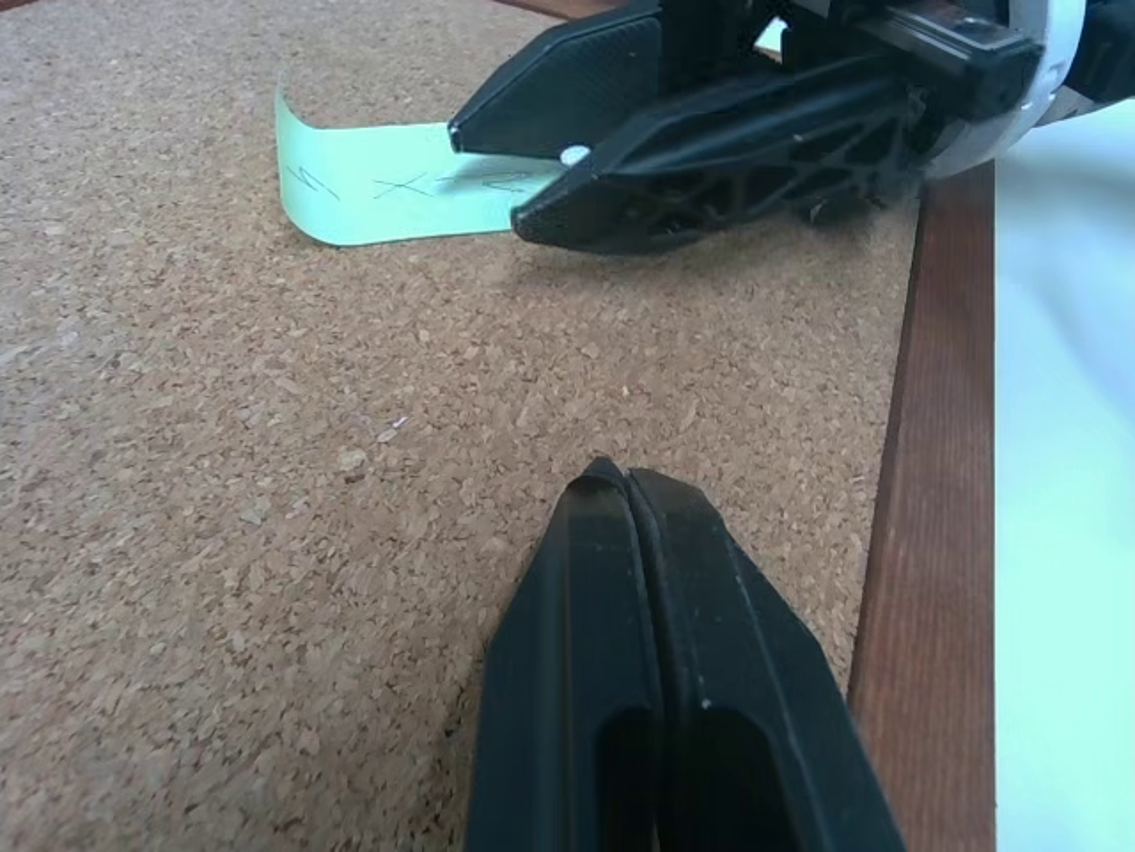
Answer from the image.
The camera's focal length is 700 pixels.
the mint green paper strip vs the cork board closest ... cork board
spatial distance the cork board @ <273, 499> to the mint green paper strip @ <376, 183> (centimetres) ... 8.7
